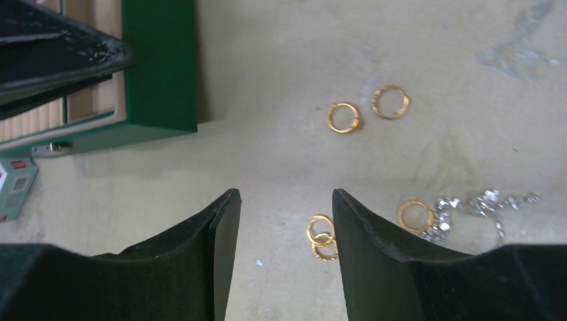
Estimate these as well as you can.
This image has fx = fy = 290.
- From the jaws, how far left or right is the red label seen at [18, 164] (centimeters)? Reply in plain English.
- To be in line with the red label seen at [18, 164], the fingertips should slide 34.6 centimeters left.
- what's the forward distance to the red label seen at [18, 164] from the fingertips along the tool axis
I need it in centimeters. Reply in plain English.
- Along the tool axis, the red label seen at [18, 164] sits beyond the tool tip by 15.0 centimeters.
